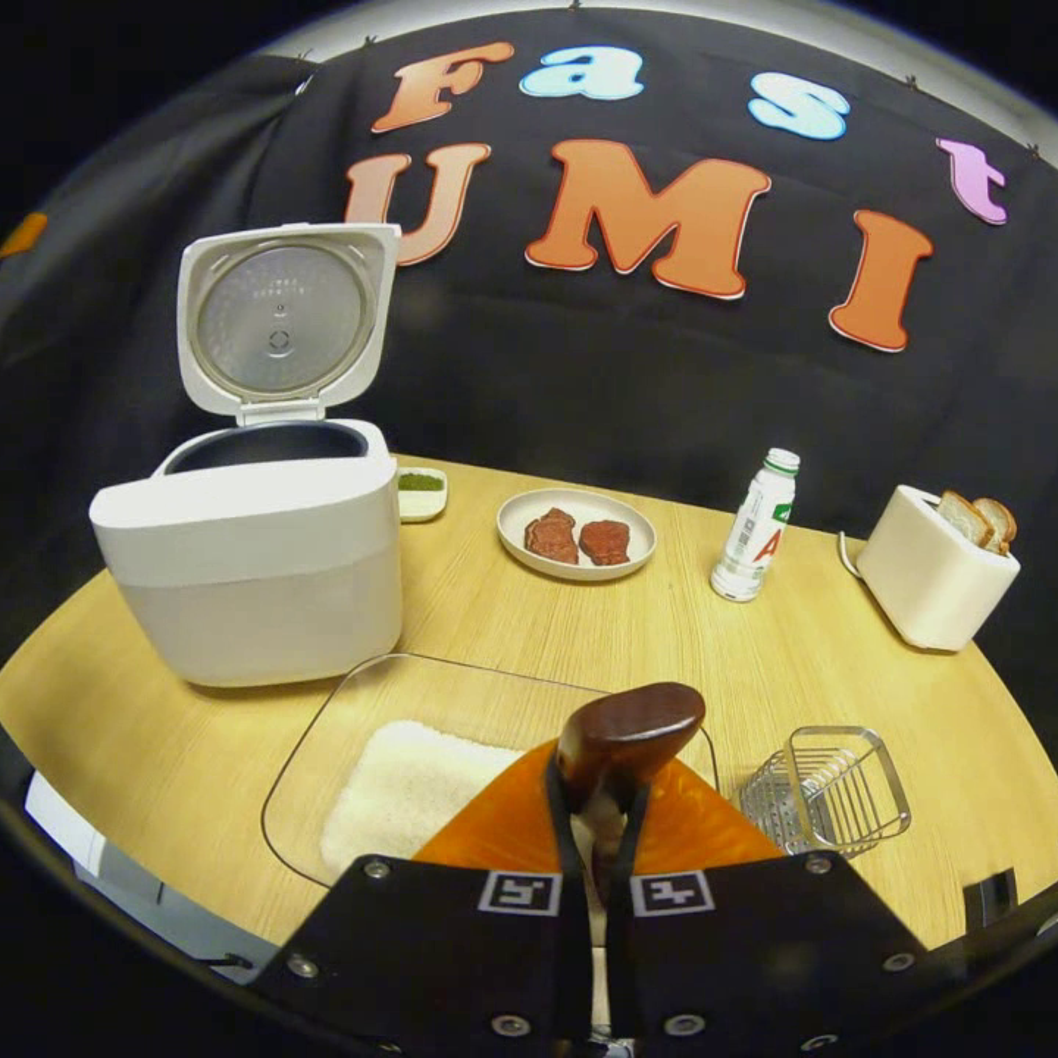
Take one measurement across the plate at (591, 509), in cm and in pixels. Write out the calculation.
Physical size ≈ 21.2 cm
Edges: (496, 519), (653, 551)
Size in pixels = sqrt((653 - 496)^2 + (551 - 519)^2) = 160 px
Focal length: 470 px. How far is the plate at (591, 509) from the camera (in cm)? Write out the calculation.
Depth = focal length * physical size / size in pixels = 470 * 21.2 / 160 = 62.3 cm
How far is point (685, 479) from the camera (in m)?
0.846
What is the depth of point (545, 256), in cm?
66.4
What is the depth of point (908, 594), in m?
0.485
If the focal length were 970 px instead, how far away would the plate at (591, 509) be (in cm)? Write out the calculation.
Depth = focal length * physical size / size in pixels = 970 * 21.2 / 160 = 128.5 cm
